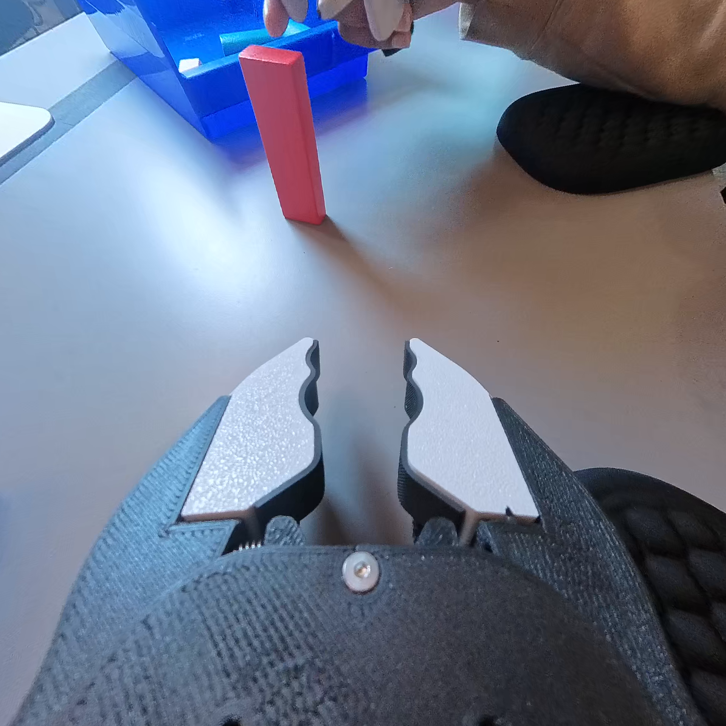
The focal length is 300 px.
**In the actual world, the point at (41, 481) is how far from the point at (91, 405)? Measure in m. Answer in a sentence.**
In the real scene, the point at (41, 481) and the point at (91, 405) are separated by 0.039 m, point to point.

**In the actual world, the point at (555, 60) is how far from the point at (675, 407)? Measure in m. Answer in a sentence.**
In the real scene, the point at (555, 60) and the point at (675, 407) are separated by 0.290 m, point to point.

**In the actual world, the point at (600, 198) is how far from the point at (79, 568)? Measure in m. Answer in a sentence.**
In the real scene, the point at (600, 198) and the point at (79, 568) are separated by 0.387 m, point to point.

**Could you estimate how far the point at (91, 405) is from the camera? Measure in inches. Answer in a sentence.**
From the viewpoint of this photo, the point at (91, 405) is 6.4 in away.

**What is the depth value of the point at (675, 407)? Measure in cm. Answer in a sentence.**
In camera coordinates, the point at (675, 407) has a depth of 15.9 cm.

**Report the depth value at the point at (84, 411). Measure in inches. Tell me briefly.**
The depth of the point at (84, 411) is 6.4 in.

